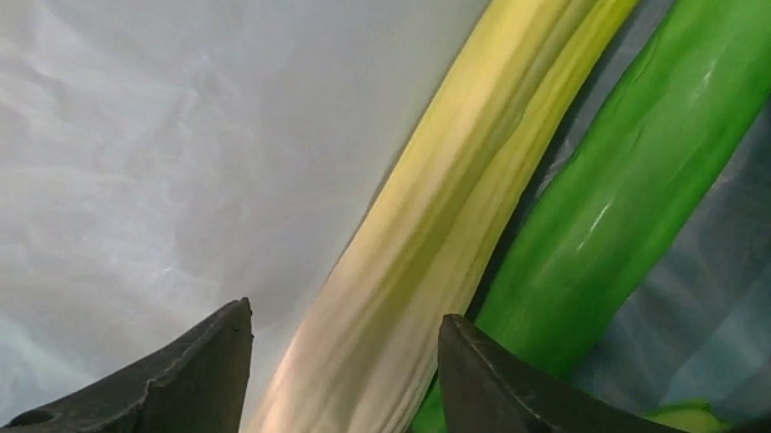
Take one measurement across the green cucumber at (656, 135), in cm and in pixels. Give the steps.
True span ≈ 3.1 cm
Edge pixels: (606, 101), (716, 176)
Span in pixels = √((716 - 606)² + (176 - 101)²) = 133 px
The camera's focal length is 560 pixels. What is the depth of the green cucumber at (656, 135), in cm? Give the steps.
Distance = focal length · true span / span in pixels = 560 · 3.1 / 133 = 13.1 cm
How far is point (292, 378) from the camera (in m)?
0.17
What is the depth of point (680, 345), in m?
0.15
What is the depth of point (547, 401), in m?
0.09
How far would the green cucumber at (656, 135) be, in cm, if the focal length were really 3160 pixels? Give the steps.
Distance = focal length · true span / span in pixels = 3160 · 3.1 / 133 = 73.7 cm
